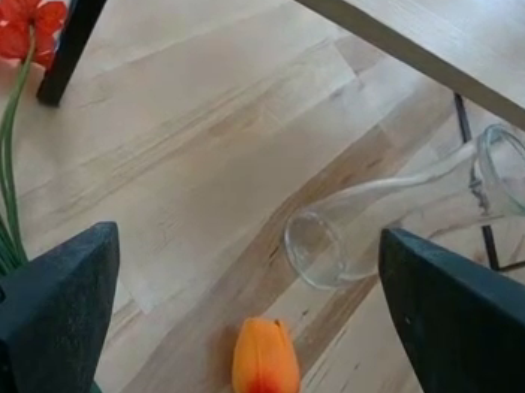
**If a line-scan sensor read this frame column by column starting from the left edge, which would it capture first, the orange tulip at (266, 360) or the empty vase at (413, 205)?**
the orange tulip

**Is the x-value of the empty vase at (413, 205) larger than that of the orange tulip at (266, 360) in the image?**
yes

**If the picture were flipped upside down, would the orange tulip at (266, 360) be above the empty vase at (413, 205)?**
yes

